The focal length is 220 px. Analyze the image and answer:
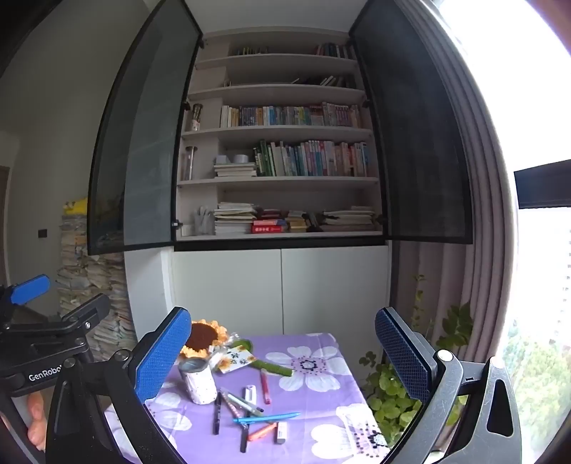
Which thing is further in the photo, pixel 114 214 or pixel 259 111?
pixel 259 111

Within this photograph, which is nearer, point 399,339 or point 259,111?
point 399,339

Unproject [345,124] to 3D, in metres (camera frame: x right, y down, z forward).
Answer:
(0.355, -0.689, 1.094)

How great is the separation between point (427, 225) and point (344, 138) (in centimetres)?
65.5

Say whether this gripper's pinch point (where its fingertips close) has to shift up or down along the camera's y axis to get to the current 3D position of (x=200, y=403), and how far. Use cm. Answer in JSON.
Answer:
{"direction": "down", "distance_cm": 31.9}

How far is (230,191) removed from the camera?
122.3 centimetres

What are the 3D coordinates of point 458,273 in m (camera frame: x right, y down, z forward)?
(0.631, 0.106, 0.608)

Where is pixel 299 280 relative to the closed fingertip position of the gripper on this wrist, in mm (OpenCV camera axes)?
(68, 122, 840)

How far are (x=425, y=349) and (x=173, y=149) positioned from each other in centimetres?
116.8

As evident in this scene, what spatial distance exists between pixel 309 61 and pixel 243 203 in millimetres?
976

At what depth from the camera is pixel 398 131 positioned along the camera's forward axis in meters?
0.81

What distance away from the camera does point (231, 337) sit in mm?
634

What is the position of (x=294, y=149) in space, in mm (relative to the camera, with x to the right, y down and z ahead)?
(56, -507, 1096)

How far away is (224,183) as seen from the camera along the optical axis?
1006mm

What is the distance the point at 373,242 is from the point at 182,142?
3.542 ft

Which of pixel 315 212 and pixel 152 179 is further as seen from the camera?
pixel 315 212

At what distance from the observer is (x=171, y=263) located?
3.085ft

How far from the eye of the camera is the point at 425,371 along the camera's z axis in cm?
6.0

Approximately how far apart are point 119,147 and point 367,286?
1.18 meters

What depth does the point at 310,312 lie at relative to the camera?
38.54 inches

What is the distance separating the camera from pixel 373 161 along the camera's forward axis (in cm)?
102.6

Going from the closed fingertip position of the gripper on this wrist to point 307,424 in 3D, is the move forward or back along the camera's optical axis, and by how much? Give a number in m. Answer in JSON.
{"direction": "forward", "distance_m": 0.199}

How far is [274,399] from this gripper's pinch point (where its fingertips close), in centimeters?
43.3

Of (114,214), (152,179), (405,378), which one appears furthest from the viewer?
(152,179)

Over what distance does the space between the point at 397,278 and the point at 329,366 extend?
2.127 feet

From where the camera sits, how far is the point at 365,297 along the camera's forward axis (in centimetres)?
98.8

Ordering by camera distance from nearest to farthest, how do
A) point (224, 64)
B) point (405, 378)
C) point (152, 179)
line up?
point (405, 378)
point (152, 179)
point (224, 64)
